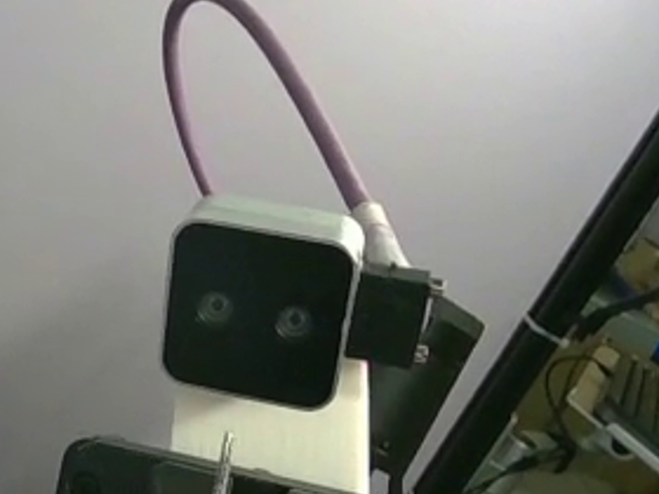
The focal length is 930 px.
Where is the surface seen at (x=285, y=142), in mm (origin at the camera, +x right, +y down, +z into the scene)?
(-40, -91, 819)

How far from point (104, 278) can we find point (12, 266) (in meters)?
0.09

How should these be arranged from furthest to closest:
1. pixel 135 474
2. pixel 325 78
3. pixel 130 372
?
pixel 130 372 → pixel 325 78 → pixel 135 474

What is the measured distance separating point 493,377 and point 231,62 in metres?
0.38

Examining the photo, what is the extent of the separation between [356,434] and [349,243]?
0.05m

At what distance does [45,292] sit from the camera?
0.84 metres

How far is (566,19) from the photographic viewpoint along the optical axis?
0.81 m

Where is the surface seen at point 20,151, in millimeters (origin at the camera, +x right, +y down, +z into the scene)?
(-277, -86, 803)

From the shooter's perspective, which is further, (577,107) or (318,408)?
(577,107)

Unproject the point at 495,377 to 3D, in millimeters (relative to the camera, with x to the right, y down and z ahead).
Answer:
(151, 122, 893)

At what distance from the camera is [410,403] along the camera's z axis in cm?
29.1

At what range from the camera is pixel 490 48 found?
81.3 centimetres

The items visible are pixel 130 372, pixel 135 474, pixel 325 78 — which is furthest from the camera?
pixel 130 372

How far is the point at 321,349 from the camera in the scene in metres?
0.21

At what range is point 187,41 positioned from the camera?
0.79 metres

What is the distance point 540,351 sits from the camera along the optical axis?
88.5cm

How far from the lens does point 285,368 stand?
0.696 ft

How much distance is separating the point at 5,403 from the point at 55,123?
11.14 inches

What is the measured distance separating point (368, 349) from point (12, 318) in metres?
0.70

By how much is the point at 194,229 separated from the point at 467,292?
27.04 inches

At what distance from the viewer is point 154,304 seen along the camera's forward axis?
0.85 metres

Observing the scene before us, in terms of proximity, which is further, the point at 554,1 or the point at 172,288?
the point at 554,1

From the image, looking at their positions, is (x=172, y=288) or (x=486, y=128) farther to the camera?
(x=486, y=128)
